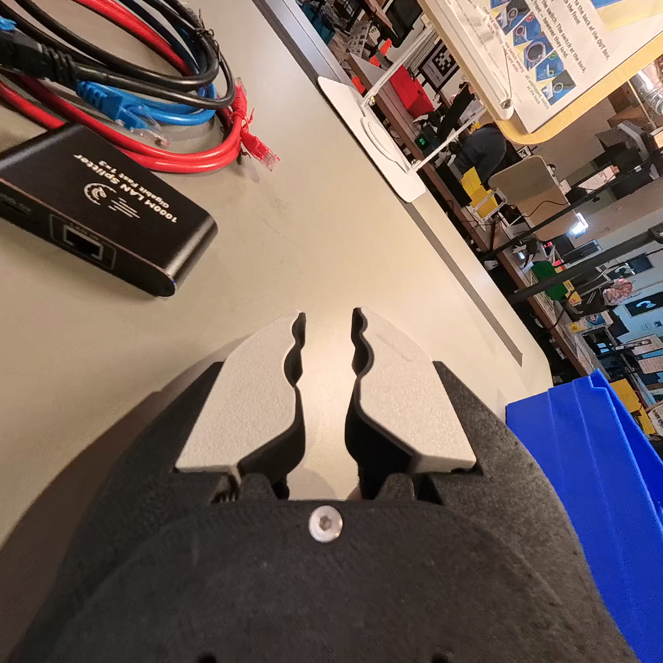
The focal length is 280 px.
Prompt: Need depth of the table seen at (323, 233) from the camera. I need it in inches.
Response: 10.1

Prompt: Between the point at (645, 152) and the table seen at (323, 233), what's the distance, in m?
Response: 1.635

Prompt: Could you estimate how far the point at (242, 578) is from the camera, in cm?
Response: 4.3

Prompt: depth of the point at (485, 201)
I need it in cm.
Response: 156.9

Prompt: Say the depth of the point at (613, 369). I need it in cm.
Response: 389.6

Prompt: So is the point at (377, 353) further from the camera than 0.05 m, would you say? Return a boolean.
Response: true

